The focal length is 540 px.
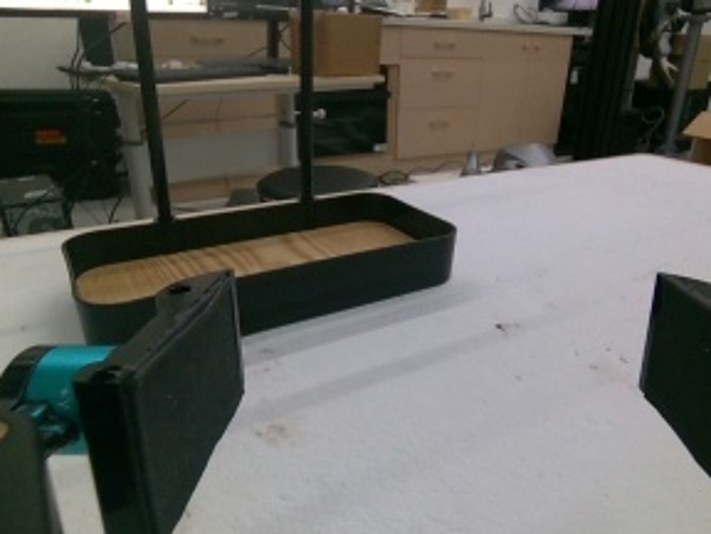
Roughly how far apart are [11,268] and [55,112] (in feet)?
8.12

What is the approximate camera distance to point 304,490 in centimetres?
17.2

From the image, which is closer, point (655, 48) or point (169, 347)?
point (169, 347)

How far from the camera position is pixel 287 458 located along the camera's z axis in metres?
0.18

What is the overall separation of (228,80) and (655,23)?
2.95 metres

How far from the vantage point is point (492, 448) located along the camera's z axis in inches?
7.42

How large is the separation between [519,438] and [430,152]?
309.4cm

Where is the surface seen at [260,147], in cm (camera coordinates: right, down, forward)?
(-35.2, -44.8, 204.3)

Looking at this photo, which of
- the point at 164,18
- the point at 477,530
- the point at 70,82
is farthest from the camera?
the point at 70,82

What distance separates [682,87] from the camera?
10.301 ft

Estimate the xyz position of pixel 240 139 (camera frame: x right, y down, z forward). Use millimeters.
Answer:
(-414, -462, 1990)

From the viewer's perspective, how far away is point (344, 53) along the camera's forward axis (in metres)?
1.67

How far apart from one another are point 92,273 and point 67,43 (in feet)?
9.21

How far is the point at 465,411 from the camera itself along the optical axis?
208mm

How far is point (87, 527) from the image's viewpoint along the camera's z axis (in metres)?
0.16

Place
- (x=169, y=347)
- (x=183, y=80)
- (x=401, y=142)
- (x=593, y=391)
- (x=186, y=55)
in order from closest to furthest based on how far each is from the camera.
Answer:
1. (x=169, y=347)
2. (x=593, y=391)
3. (x=183, y=80)
4. (x=186, y=55)
5. (x=401, y=142)

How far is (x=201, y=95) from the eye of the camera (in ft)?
4.51

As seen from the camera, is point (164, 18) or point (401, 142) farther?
point (401, 142)

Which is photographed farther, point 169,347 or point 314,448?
point 314,448

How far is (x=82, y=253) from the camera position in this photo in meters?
0.30

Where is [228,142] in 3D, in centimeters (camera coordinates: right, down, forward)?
(-45.3, -44.7, 196.6)

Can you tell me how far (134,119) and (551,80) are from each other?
2.71m

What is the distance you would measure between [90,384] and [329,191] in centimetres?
126.1
